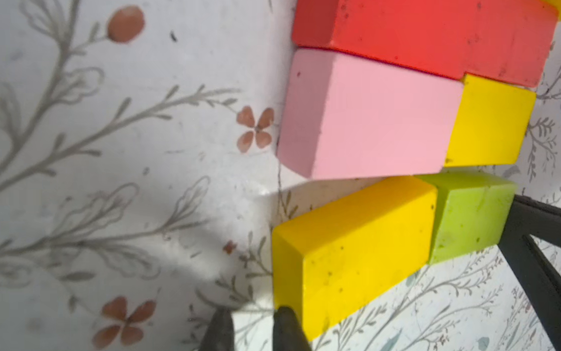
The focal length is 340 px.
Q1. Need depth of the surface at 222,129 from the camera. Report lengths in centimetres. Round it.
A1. The depth is 8 centimetres.

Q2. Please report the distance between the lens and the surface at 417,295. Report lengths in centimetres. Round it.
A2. Roughly 17 centimetres.

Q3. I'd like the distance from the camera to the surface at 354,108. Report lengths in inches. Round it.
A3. That's 3 inches.

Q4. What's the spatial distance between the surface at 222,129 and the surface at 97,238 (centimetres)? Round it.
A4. It's about 4 centimetres.

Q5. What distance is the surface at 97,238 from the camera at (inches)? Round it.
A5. 3 inches or so.

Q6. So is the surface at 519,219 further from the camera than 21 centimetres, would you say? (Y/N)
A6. N

